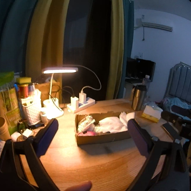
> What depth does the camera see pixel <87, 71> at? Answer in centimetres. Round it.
104 cm
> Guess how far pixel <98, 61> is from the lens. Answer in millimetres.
1136 mm
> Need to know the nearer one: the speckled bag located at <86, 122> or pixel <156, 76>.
the speckled bag located at <86, 122>
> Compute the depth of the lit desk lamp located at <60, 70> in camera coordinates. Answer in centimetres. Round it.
31 cm
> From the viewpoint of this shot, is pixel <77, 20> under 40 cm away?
no
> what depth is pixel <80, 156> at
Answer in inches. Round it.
10 in
